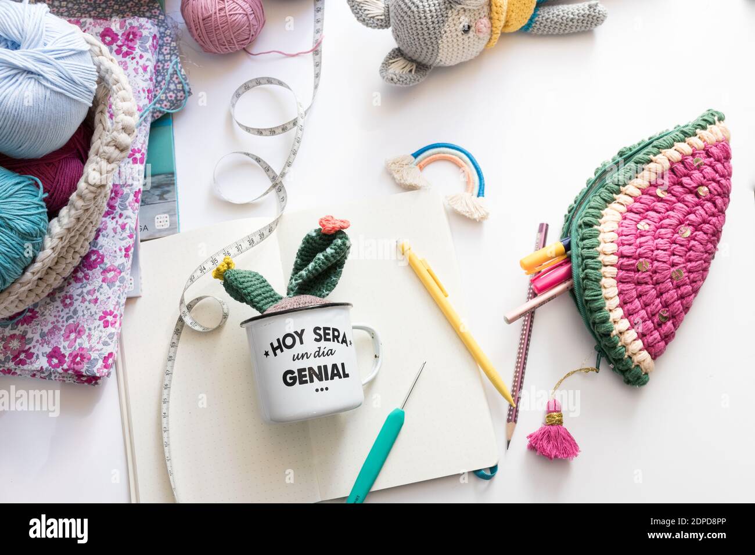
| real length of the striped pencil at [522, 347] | 17.2 cm |
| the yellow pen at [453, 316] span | 14.9 cm |
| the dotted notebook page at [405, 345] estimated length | 21.4 cm |
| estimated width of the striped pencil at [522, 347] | 0.7 cm |
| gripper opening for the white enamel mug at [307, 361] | 7.5 cm |
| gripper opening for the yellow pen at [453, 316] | 0.9 cm |
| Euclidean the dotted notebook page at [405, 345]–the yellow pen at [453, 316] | 4.2 cm |
